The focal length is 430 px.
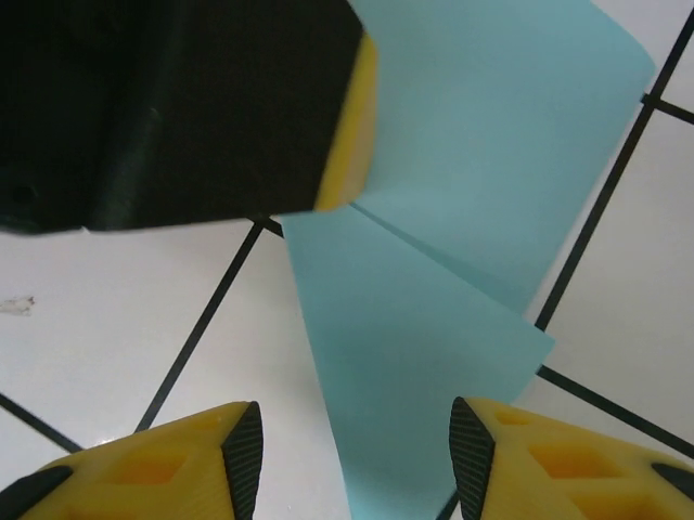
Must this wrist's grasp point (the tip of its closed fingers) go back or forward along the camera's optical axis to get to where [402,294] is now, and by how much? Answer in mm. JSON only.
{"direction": "forward", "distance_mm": 51}

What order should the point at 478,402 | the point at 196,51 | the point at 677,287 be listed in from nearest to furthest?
1. the point at 196,51
2. the point at 478,402
3. the point at 677,287

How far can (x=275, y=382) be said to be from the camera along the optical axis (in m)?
0.143

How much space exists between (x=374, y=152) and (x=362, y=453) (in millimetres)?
102

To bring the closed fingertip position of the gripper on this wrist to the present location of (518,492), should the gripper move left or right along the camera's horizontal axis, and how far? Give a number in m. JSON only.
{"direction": "right", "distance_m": 0.022}

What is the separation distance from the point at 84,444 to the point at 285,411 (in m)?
0.071

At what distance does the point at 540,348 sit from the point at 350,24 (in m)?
0.112

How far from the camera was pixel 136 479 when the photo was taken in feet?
0.227

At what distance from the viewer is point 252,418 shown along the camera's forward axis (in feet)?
0.288

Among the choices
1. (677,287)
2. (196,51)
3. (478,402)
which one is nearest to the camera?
(196,51)

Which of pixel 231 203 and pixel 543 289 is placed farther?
pixel 543 289

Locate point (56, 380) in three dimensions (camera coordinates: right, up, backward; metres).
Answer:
(-0.102, -0.041, -0.150)

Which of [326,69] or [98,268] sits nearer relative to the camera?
[326,69]

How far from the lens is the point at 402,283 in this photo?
0.475 feet

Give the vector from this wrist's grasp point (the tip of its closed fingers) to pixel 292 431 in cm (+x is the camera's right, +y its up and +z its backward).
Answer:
(-2.0, -2.1, -4.8)

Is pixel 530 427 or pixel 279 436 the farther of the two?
pixel 279 436

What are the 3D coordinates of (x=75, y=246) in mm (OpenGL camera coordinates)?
(-100, 7, -156)

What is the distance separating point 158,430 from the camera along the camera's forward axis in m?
0.075

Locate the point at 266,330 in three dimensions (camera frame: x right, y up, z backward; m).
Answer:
(-0.027, -0.023, -0.146)

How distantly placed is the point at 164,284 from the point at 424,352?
94 mm

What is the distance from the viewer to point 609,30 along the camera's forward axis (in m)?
0.151

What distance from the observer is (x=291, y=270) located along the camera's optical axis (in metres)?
0.148

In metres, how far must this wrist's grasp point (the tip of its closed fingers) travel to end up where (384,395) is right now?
0.049

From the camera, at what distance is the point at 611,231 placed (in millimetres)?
141

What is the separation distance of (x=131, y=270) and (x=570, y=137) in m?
0.161

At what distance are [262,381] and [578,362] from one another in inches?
4.06

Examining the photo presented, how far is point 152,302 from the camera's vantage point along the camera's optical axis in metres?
0.151
